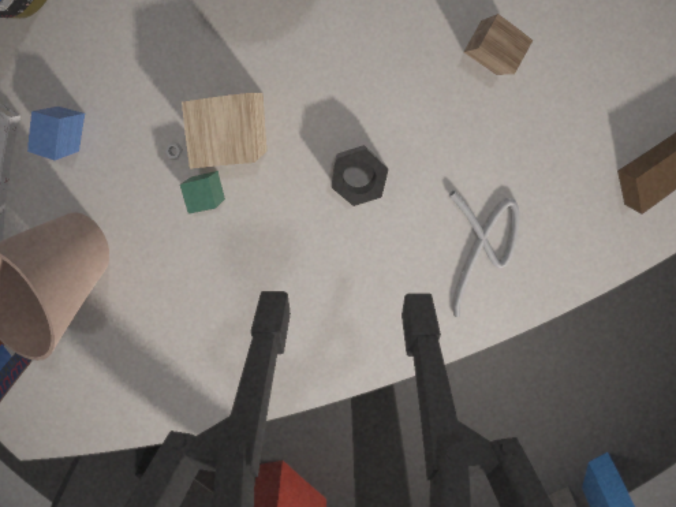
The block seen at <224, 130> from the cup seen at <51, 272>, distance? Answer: 0.140 m
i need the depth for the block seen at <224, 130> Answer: 0.181 m
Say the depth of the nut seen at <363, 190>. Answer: 0.225 m
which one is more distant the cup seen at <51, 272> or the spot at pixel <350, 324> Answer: the spot at pixel <350, 324>
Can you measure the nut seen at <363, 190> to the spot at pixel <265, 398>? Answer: 0.157 m
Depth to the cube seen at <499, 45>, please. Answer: 0.169 m
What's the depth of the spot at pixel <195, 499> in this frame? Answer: 1.987 m
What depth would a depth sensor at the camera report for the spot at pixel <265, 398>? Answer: 0.096 m
